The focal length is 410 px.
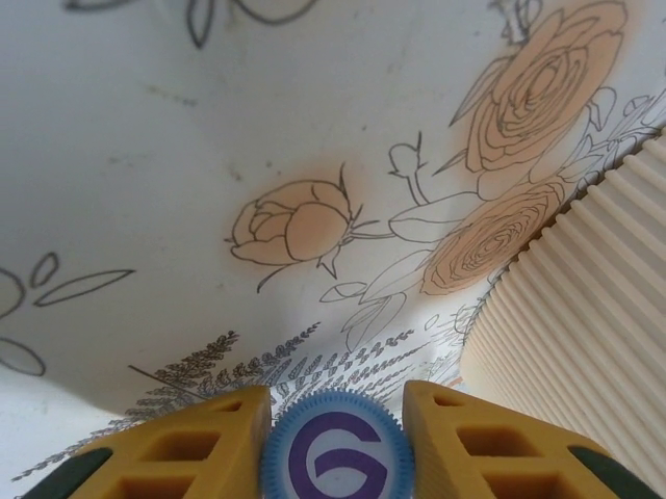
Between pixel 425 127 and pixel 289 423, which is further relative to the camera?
pixel 289 423

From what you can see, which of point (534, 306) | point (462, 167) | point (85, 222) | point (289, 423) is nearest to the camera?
point (85, 222)

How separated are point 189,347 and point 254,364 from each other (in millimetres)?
21

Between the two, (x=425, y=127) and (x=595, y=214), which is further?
(x=595, y=214)

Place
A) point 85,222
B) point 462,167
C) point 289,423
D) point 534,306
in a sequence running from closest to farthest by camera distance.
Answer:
point 85,222
point 462,167
point 289,423
point 534,306

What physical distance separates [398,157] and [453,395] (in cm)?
5.2

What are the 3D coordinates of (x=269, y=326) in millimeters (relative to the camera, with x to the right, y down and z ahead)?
(-11, 14, 74)

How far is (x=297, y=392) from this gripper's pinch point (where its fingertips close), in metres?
0.022

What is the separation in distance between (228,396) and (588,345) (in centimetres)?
8.1

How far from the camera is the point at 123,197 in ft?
0.126

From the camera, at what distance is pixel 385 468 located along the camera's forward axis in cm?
8.0

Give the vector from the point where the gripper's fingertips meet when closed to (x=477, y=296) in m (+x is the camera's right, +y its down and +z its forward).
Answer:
(0.042, -0.021, 0.029)

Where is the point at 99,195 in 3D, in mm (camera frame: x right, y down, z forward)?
(-21, -5, 37)

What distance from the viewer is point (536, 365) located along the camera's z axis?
4.48 inches

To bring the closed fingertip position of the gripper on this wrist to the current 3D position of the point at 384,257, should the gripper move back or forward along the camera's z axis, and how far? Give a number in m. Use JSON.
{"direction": "back", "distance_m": 0.020}

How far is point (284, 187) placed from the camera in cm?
4.8

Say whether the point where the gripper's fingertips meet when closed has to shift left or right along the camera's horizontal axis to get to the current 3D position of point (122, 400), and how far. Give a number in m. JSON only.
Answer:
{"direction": "left", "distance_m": 0.037}

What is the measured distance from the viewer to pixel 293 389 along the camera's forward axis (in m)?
0.109

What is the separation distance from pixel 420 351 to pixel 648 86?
10.0 centimetres

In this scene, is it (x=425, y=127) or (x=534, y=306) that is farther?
(x=534, y=306)

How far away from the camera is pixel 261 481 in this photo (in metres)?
0.077

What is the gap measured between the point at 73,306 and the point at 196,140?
25 millimetres

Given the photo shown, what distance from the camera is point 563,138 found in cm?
7.0

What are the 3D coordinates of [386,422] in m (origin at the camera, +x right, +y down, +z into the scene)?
(0.012, 0.036, 0.084)

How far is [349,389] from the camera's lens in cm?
13.6

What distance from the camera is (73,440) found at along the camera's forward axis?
0.073 metres

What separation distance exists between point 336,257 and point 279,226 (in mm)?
16
